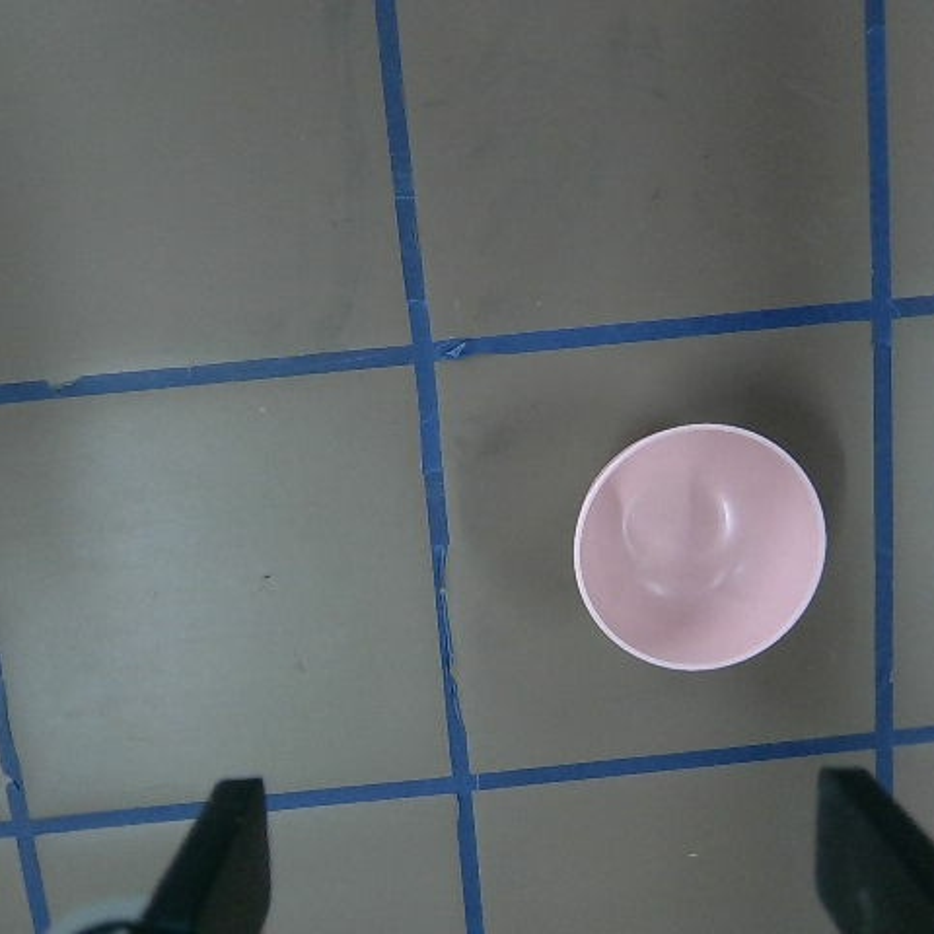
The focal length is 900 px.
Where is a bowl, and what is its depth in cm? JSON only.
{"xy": [701, 539], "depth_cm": 47.5}
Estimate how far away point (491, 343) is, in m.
0.458
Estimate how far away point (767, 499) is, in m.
0.449
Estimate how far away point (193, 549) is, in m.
0.472
